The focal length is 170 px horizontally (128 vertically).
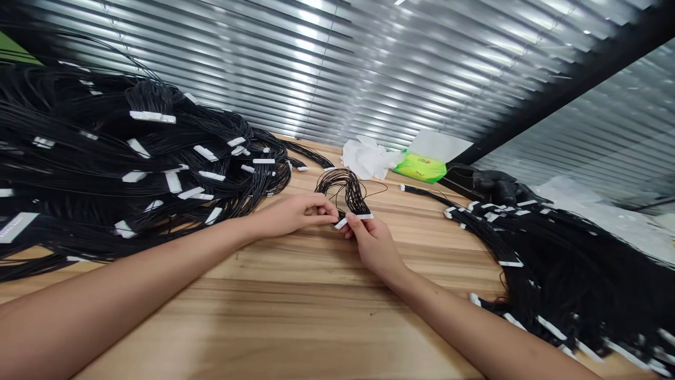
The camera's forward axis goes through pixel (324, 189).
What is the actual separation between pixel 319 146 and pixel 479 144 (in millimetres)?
508

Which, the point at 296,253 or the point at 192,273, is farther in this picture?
the point at 296,253

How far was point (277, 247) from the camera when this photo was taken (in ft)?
0.76

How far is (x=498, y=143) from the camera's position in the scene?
497 millimetres

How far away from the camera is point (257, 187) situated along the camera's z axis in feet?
0.84

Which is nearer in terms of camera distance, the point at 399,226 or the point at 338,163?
the point at 399,226

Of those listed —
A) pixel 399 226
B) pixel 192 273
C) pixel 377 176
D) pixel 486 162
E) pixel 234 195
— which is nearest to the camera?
pixel 192 273

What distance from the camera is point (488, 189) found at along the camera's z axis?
1.668 feet

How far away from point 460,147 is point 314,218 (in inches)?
17.78

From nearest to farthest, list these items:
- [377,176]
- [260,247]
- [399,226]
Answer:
[260,247] < [399,226] < [377,176]

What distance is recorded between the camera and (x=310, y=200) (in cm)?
23.5

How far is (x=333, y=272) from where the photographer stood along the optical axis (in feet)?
0.73

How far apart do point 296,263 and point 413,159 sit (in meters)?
0.45

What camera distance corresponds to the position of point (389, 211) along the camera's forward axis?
352mm

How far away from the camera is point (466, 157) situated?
0.56m

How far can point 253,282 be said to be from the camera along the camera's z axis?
19.2cm

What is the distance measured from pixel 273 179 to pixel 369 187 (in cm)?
21.1

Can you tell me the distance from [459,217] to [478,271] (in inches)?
5.62

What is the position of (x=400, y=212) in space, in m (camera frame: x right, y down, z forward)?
(0.164, 0.067, 0.358)

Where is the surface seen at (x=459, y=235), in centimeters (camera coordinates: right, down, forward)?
(28.4, 12.9, 34.7)

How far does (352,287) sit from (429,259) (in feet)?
0.51

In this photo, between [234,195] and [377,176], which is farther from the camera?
[377,176]

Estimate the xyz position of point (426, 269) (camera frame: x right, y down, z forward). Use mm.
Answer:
(161, 169, 263)
